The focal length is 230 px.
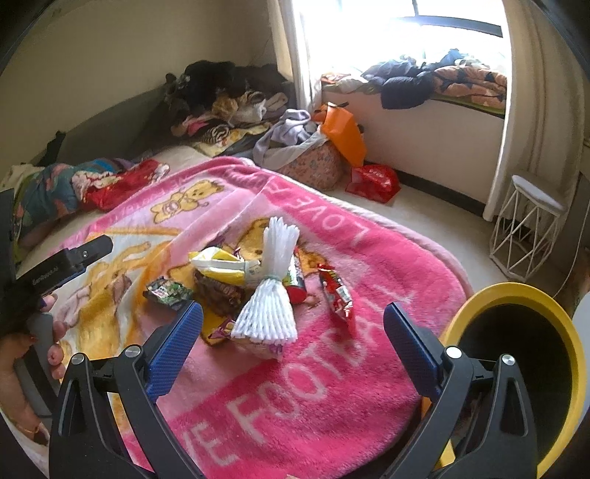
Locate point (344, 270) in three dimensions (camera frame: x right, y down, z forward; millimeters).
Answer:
(67, 38, 295)

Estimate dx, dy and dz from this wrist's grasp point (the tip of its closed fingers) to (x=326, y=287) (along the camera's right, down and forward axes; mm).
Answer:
(37, 18, 134)

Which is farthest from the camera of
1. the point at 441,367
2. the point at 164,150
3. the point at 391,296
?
the point at 164,150

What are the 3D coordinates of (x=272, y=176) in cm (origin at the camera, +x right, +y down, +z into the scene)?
(-4.8, -14.8, 49.5)

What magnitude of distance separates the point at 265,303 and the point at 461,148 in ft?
4.628

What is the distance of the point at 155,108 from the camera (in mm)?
1480

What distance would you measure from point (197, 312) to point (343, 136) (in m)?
1.442

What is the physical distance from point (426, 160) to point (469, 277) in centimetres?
82.5

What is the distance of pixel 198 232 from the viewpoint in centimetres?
37.7

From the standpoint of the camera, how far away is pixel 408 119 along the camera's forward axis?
1.155 m

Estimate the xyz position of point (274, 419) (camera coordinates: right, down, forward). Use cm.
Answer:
(-1.7, 15.7, 15.4)

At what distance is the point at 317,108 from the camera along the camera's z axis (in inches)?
60.24

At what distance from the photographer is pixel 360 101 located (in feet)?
4.431

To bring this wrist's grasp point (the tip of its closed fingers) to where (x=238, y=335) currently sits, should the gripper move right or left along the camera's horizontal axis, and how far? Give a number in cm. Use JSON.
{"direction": "left", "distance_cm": 5.0}

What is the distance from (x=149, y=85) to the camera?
1441 mm

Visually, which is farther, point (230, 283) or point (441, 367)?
point (230, 283)

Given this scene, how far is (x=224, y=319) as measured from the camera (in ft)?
0.822

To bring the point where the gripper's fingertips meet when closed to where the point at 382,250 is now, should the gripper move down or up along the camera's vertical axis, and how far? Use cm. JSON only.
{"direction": "up", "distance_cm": 2.4}

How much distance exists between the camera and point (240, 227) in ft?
1.231

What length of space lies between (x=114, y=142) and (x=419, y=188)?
98.08 inches

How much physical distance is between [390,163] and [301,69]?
3.230 feet

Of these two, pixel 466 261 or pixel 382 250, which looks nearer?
pixel 382 250

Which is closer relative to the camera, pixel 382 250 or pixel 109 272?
pixel 382 250

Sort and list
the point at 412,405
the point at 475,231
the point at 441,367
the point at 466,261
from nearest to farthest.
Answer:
the point at 441,367, the point at 412,405, the point at 466,261, the point at 475,231

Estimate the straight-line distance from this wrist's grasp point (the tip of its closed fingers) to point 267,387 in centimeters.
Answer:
11.3

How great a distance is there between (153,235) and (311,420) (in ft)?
1.482

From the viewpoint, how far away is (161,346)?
0.239ft
